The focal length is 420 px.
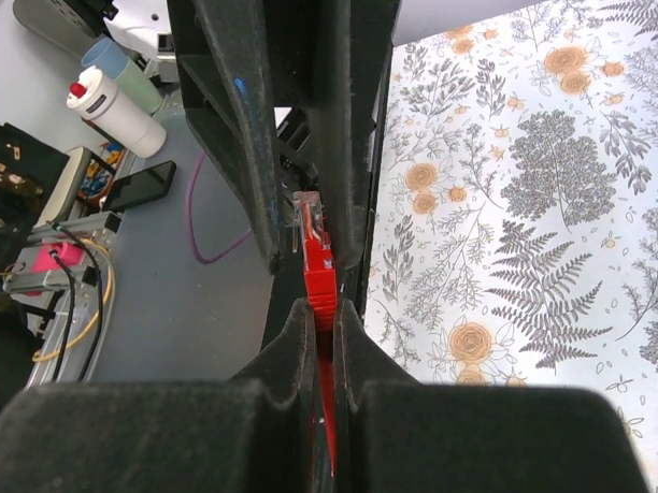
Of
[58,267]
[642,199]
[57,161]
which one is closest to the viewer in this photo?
[642,199]

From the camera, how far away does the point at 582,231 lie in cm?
40.6

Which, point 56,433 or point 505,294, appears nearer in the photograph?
point 56,433

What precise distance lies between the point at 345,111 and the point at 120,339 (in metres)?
0.642

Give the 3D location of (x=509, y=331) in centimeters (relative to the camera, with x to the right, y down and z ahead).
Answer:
(17.0, 8.0, 39.5)

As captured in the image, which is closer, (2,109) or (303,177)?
(303,177)

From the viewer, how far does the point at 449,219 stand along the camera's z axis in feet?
1.567

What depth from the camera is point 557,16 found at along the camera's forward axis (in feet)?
1.782

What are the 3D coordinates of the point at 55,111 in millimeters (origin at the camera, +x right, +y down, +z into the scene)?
(-1331, -658, 2051)

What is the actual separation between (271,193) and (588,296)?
1.202ft

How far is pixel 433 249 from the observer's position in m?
0.470

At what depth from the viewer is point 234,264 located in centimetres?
60.2

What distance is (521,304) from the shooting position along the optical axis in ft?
1.316

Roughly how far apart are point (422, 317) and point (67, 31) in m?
2.356

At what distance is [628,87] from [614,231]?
0.178 meters

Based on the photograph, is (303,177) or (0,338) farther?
(0,338)

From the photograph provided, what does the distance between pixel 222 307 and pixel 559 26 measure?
1.875ft

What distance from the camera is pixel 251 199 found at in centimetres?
13.3

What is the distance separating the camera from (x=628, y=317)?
35.6 cm

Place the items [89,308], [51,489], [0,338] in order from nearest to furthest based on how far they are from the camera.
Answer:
[51,489] → [89,308] → [0,338]

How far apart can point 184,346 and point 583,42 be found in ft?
2.091

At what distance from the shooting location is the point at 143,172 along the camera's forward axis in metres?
0.811

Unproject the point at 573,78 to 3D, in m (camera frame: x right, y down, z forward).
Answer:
(0.285, -0.195, 0.489)
